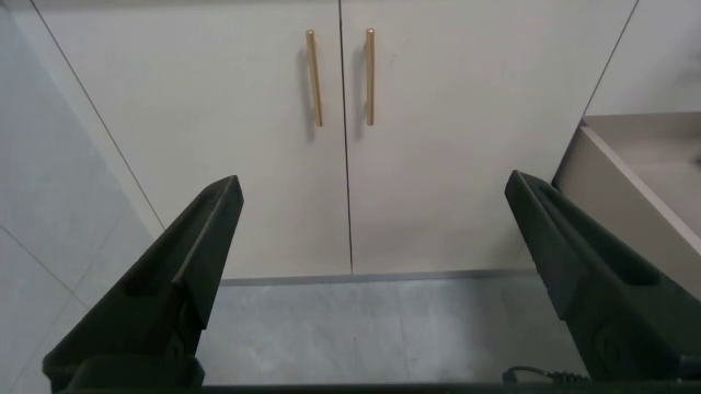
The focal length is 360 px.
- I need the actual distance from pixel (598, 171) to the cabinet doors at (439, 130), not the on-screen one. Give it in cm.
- 28.2 centimetres.
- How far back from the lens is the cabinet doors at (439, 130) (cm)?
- 62.3 centimetres.
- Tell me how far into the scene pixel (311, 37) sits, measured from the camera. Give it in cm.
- 49.3 centimetres.
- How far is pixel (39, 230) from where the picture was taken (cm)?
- 55.4 centimetres.
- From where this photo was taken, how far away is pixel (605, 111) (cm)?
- 60.3 centimetres.
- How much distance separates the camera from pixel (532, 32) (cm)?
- 50.7 centimetres.
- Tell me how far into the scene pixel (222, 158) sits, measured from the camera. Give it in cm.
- 65.3 centimetres.
